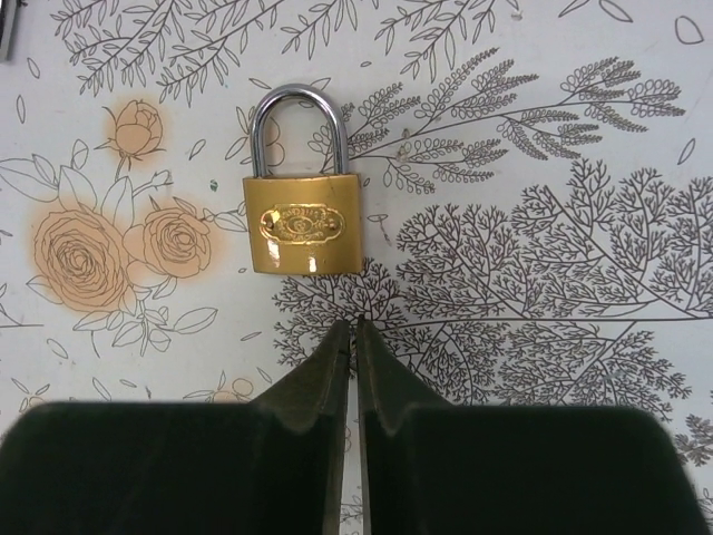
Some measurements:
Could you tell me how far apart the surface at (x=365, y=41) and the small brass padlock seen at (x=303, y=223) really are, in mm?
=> 56mm.
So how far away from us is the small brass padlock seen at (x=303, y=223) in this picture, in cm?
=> 13.5cm.
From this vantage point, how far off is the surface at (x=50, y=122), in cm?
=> 14.9cm.
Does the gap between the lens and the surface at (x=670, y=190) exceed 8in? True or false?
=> False.
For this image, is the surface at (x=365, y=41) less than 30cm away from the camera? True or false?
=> True.
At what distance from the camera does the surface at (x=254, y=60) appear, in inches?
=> 5.3in.
